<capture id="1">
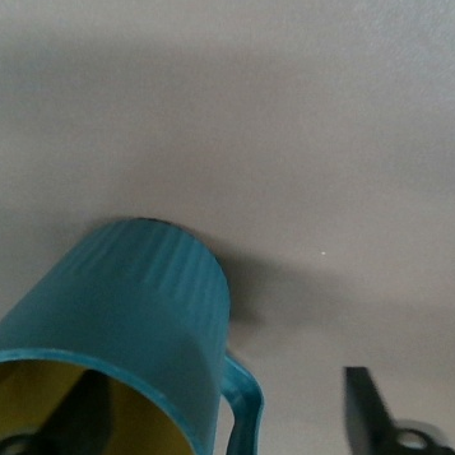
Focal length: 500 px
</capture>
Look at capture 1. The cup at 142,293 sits 4 cm from the gripper's fingertips.
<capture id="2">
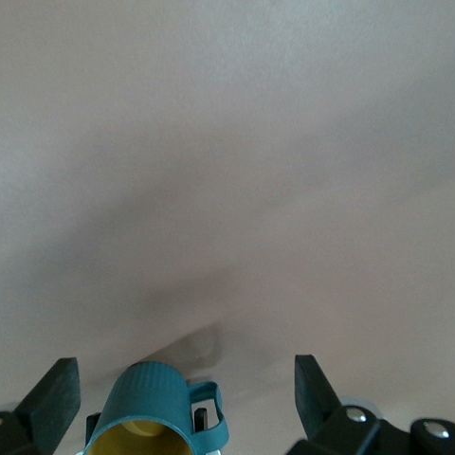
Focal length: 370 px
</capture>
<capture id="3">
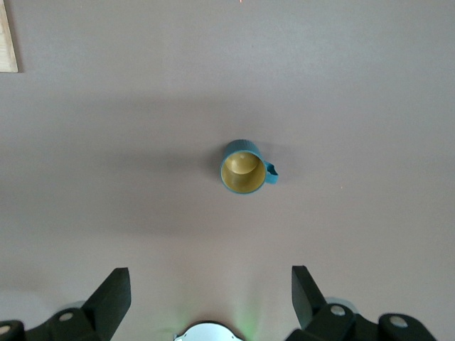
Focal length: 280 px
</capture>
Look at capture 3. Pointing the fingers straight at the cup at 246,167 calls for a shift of 5 cm right and 2 cm up.
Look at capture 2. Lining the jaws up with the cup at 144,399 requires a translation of 4 cm left and 8 cm down.
